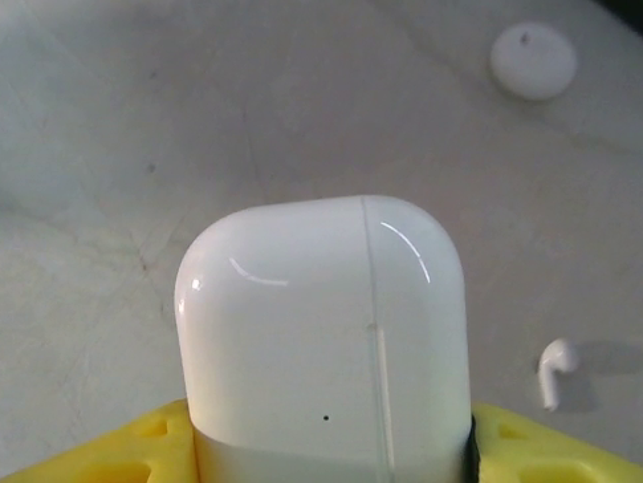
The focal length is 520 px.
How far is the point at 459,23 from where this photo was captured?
1.075 feet

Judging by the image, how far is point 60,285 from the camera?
0.785 feet

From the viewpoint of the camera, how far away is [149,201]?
260mm

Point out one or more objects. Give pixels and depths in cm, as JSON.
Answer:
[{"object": "white charging case", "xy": [322, 345], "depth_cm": 7.3}, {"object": "table", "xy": [68, 121], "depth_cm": 27.5}]

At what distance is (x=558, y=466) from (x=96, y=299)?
0.712 ft

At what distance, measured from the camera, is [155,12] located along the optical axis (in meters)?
0.310

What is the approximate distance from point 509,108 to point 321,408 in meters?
0.275

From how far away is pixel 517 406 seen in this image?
0.235 m

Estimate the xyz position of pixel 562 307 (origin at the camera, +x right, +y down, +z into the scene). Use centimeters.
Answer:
(12.0, 3.3, 25.6)

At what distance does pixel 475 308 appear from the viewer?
0.827 feet

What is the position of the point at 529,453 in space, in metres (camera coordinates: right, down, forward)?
(0.029, 0.029, 0.072)

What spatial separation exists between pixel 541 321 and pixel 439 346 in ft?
0.664

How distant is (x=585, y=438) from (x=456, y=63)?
0.216 metres

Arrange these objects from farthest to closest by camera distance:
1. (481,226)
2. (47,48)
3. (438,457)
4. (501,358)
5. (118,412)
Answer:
(47,48), (481,226), (501,358), (118,412), (438,457)

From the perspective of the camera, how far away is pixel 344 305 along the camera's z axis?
0.072 m

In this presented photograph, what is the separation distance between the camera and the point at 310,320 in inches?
2.86

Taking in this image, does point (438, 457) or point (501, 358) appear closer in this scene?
point (438, 457)

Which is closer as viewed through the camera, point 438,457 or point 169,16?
point 438,457
